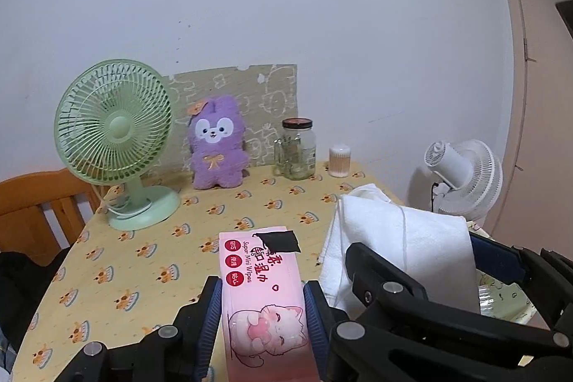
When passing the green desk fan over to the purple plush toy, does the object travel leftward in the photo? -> no
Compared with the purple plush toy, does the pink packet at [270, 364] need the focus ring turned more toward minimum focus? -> yes
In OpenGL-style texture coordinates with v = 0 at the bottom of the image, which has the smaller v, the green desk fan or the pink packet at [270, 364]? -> the pink packet
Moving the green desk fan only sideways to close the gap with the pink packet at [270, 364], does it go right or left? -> right
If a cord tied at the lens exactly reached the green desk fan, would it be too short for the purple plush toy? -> yes
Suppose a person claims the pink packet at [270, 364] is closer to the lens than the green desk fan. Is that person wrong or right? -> right
